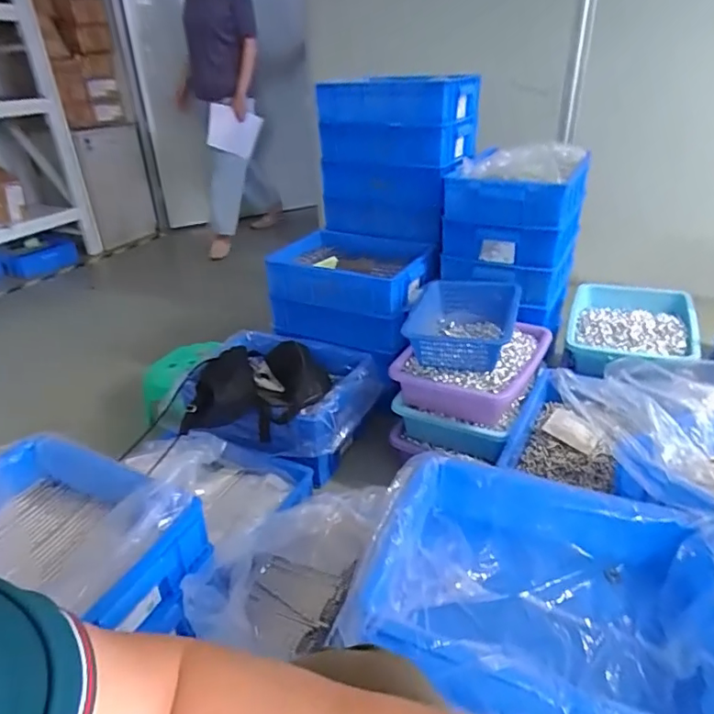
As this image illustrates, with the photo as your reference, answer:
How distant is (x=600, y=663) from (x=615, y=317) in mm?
937

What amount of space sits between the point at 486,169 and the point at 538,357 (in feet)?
1.72

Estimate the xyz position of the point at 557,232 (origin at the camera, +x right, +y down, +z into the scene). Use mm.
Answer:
(470, -291, 1212)

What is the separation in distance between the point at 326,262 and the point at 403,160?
34.4 centimetres

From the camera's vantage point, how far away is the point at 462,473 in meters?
0.84

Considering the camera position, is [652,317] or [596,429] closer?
[596,429]

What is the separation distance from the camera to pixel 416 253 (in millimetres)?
1426

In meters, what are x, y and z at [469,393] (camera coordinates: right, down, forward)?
(0.241, 0.078, 1.106)

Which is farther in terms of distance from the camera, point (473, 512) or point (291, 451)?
point (291, 451)

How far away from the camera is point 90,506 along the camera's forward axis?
2.976 ft

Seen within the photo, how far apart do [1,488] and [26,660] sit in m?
0.85

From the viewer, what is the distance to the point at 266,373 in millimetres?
1404

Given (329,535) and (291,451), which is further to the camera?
(291,451)

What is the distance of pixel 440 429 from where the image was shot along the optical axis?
1183mm

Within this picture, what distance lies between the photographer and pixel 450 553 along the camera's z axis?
0.80 metres

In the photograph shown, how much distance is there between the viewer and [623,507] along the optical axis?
74.2 cm

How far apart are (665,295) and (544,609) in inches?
41.91

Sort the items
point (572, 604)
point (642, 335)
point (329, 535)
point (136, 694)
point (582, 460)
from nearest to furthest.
1. point (136, 694)
2. point (572, 604)
3. point (329, 535)
4. point (582, 460)
5. point (642, 335)

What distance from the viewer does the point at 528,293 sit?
128.1 centimetres

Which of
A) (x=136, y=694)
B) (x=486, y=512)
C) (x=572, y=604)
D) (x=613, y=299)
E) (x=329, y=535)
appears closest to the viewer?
(x=136, y=694)

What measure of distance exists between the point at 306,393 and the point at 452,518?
466mm

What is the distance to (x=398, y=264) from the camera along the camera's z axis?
1.47m

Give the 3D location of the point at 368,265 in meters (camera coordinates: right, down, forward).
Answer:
(0.031, -0.248, 1.407)
